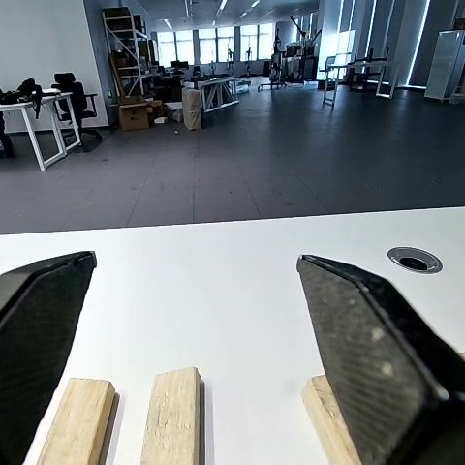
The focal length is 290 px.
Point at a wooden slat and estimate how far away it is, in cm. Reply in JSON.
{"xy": [171, 428], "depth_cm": 20.5}
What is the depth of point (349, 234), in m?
0.44
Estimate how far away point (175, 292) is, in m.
0.35
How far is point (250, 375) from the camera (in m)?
0.26
